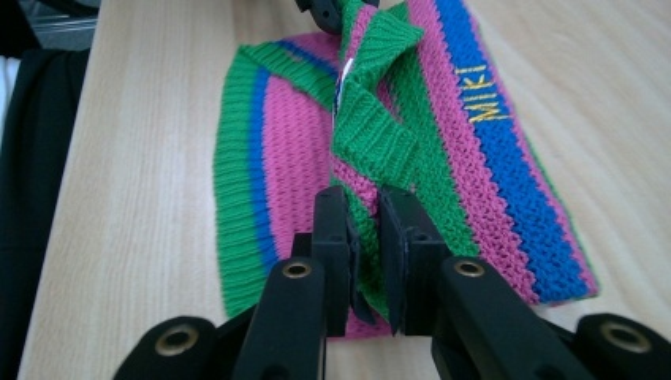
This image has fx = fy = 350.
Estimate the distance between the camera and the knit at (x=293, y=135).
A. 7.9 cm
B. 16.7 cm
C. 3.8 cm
B

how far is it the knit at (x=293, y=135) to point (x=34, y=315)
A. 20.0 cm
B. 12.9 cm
B

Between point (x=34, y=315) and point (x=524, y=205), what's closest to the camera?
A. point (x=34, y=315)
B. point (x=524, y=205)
B

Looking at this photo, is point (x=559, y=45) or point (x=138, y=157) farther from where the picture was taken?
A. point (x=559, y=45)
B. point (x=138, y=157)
A

